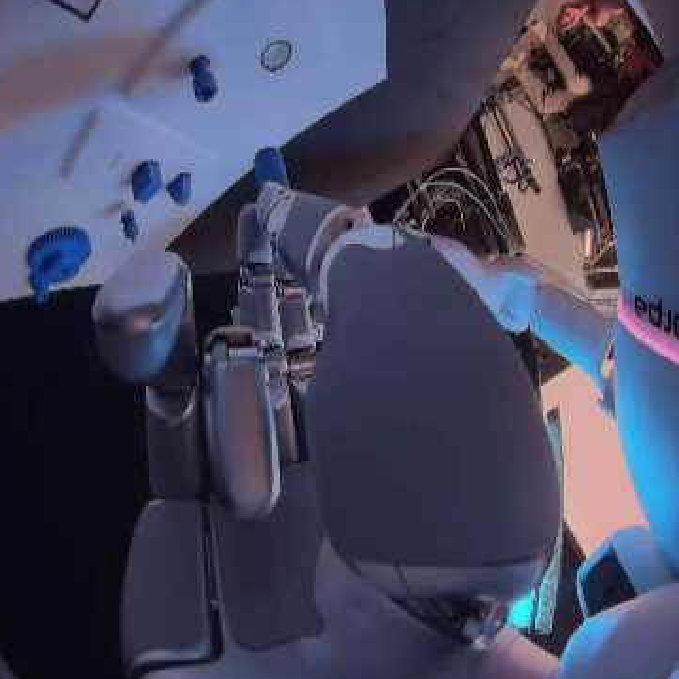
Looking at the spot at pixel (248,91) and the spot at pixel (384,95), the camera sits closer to the spot at pixel (248,91).
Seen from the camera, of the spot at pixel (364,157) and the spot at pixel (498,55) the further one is the spot at pixel (364,157).
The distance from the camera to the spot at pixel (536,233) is 209.0 centimeters.
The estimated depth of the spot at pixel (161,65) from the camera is 8.4 centimeters.
